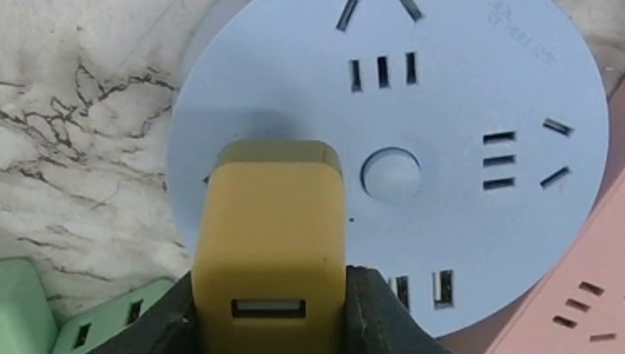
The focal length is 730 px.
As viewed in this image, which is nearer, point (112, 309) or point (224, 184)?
point (224, 184)

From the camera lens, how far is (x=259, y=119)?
0.17m

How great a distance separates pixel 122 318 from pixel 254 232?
0.329 feet

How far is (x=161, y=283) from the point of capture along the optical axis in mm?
217

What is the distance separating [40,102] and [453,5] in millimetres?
109

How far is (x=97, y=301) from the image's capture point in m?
0.22

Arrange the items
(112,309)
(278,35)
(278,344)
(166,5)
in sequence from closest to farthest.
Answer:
(278,344), (278,35), (166,5), (112,309)

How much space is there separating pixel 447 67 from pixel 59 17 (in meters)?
0.10

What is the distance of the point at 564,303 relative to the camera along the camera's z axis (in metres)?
0.20

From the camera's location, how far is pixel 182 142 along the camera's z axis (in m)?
0.17

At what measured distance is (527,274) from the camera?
0.19 m

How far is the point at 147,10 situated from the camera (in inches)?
7.16

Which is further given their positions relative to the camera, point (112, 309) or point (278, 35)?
point (112, 309)

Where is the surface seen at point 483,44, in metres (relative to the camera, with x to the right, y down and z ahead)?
(0.038, -0.030, 0.163)

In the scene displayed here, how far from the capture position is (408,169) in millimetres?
175

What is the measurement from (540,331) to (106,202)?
0.423 ft

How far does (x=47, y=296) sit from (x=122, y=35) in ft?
0.28

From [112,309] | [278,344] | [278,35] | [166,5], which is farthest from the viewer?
[112,309]

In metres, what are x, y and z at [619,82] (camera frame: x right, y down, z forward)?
(0.085, -0.026, 0.201)

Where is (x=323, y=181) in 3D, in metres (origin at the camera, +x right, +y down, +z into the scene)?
(0.002, 0.001, 0.136)

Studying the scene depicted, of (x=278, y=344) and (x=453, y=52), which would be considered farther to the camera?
(x=453, y=52)

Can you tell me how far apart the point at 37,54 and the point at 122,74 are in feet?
0.07

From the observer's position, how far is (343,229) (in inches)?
5.07
